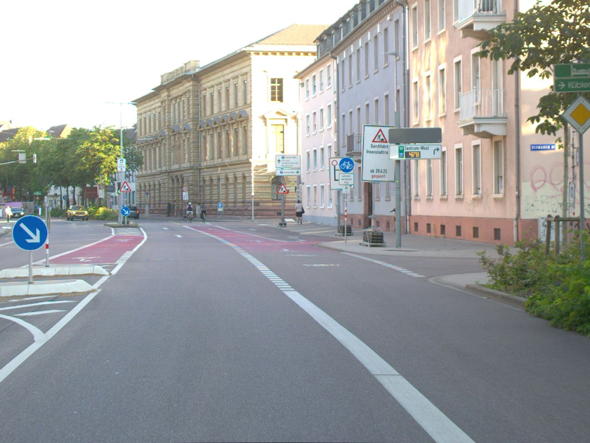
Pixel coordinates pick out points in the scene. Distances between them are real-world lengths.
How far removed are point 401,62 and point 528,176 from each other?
924 inches

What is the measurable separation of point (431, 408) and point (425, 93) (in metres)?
49.6

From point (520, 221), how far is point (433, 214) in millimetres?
14839

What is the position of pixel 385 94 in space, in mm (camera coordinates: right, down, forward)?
(4899, -6810, 68514)

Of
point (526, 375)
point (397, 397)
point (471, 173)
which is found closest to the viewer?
point (397, 397)

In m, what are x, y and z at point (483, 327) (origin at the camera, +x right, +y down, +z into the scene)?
(2.40, 1.34, 16.16)

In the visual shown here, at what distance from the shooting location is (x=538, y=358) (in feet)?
42.9

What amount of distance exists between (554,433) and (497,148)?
1475 inches

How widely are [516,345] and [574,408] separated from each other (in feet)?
14.4

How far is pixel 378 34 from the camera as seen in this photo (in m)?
70.4

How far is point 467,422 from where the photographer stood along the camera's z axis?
8.97 metres

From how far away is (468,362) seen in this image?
12665 millimetres

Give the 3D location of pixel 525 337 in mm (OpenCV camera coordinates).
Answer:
(2744, 1368, 15125)

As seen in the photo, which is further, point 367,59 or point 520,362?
point 367,59

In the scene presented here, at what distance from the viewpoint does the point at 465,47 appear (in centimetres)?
5023

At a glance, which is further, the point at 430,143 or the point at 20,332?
the point at 430,143

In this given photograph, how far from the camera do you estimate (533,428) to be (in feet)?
29.1

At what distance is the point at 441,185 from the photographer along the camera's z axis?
55710mm

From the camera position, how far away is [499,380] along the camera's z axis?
11.4m

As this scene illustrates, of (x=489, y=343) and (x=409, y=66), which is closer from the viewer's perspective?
(x=489, y=343)

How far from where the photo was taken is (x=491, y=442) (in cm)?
826

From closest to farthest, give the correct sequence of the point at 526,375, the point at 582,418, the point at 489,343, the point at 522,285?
the point at 582,418 < the point at 526,375 < the point at 489,343 < the point at 522,285

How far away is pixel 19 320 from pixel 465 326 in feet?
18.9
